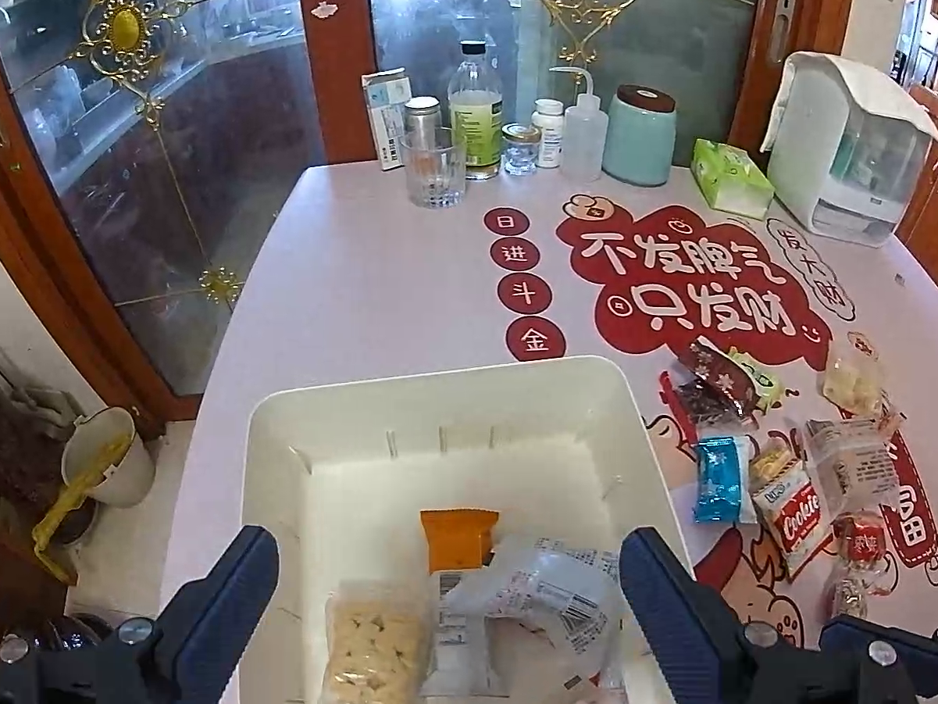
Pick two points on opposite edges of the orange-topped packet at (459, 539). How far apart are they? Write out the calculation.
Real size ≈ 4.2 cm
Endpoints: (427, 541), (491, 538)
Size in the image = √((491 − 427)² + (541 − 538)²) = 64 px
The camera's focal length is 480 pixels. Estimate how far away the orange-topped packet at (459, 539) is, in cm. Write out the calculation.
Depth = focal length × real size ÷ size in the image = 480 × 4.2 ÷ 64 = 31.5 cm
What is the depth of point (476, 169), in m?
0.587
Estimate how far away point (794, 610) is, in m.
0.263
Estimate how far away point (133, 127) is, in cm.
58.9
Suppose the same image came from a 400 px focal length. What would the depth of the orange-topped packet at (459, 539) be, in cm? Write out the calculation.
Depth = focal length × real size ÷ size in the image = 400 × 4.2 ÷ 64 = 26.2 cm
